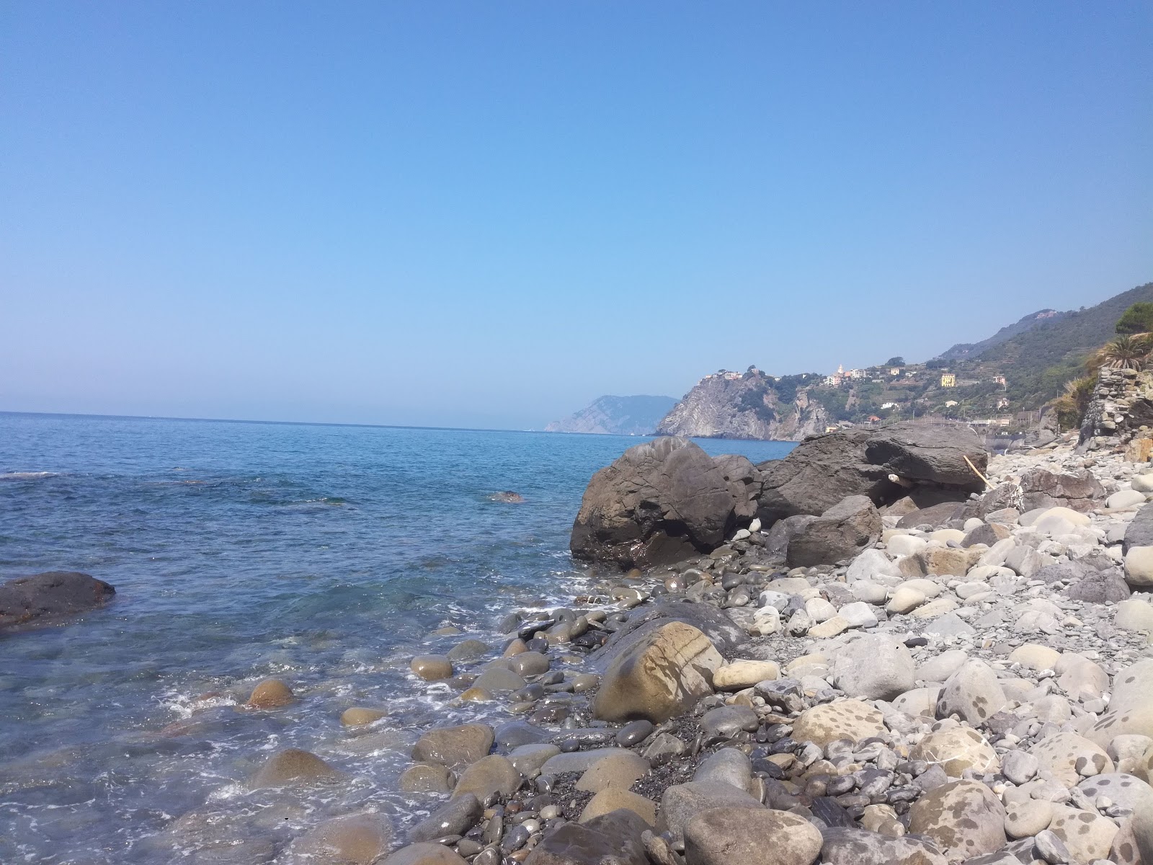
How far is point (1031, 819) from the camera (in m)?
4.23
